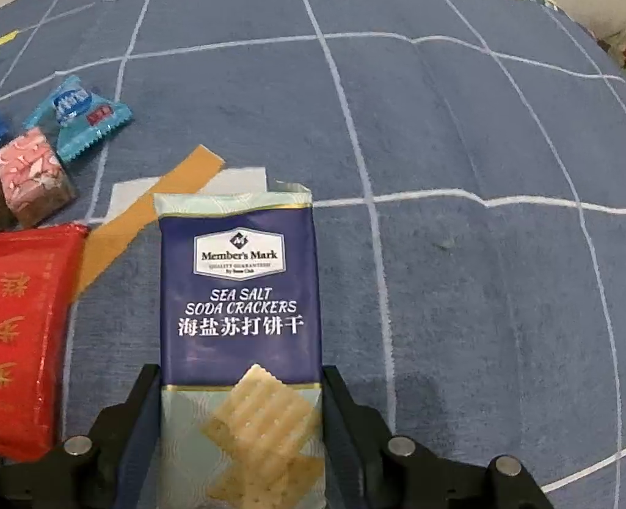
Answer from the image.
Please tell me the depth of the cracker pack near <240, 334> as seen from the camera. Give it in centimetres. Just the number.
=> 11.1
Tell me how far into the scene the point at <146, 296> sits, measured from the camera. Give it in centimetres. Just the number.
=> 13.7
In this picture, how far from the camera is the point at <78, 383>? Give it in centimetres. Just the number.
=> 12.0
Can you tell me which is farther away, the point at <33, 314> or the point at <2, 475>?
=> point at <33, 314>
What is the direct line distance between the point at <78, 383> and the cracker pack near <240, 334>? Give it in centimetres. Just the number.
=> 7.4
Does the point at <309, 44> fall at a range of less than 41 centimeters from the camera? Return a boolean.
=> true
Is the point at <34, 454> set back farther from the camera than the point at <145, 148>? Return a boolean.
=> false
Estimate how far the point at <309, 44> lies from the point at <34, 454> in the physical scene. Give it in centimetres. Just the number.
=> 25.5
